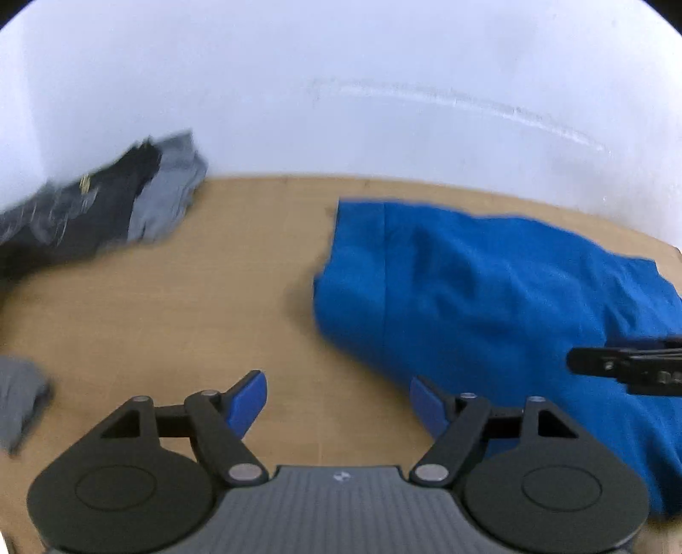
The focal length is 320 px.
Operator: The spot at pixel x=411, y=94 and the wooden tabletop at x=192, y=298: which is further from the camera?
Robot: The spot at pixel x=411, y=94.
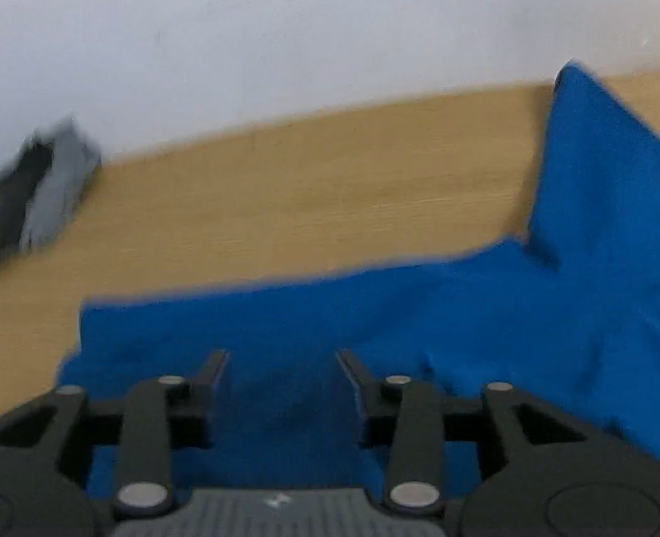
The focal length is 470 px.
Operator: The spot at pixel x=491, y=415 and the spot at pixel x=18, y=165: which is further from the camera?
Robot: The spot at pixel x=18, y=165.
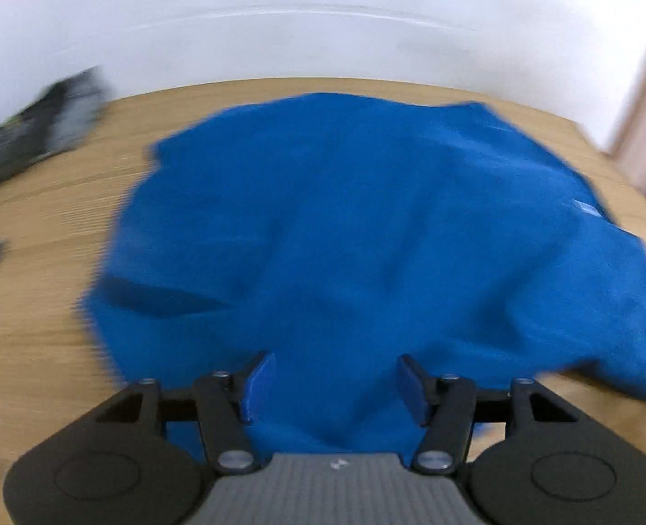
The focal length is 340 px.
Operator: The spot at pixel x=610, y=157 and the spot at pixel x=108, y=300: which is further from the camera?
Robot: The spot at pixel x=610, y=157.
